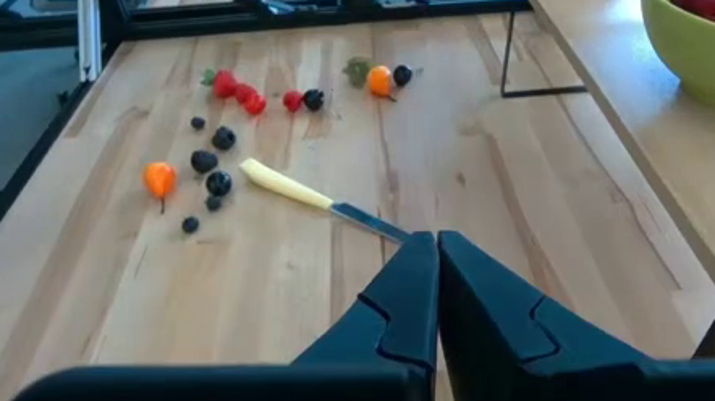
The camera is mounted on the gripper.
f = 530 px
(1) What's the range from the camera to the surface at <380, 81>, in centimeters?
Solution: 62 centimeters, roughly.
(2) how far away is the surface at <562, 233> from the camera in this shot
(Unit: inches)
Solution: It's about 18 inches away.
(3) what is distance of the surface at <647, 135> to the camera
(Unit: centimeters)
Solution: Approximately 31 centimeters.
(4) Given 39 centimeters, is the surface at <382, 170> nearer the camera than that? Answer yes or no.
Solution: No
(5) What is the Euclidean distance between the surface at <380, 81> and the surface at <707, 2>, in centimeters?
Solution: Around 37 centimeters.
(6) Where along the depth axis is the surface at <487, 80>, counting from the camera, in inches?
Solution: Depth: 25 inches.
